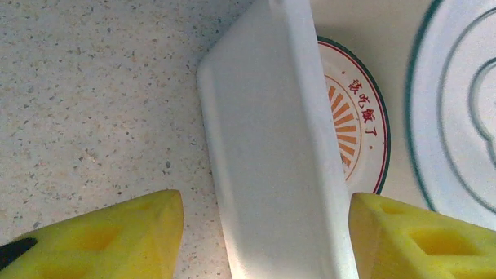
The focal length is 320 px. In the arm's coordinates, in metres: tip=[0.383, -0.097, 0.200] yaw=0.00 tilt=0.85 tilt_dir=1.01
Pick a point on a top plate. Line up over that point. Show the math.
Top plate: pixel (465, 76)
Going straight down, the gripper lands at: (144, 180)
Gap right in the image ≈ 0.115 m
Gap up in the image ≈ 0.056 m
Image right, in the arm's axes = (cos(yaw), sin(yaw)) = (cos(0.00), sin(0.00)) = (1.000, 0.000)
Image up, in the arm's axes = (-sin(yaw), cos(yaw)) = (0.000, 1.000)
Move = gap right × image right + gap up × image up = 0.115 × (1.000, 0.000) + 0.056 × (0.000, 1.000) = (0.115, 0.056) m
New position = tip + move = (0.383, -0.097) + (0.115, 0.056) = (0.498, -0.041) m
Distance to move = √(0.115² + 0.056²) = 0.128 m
Lined up before moving (within 0.02 m)? 0.128 ≥ 0.02, so no
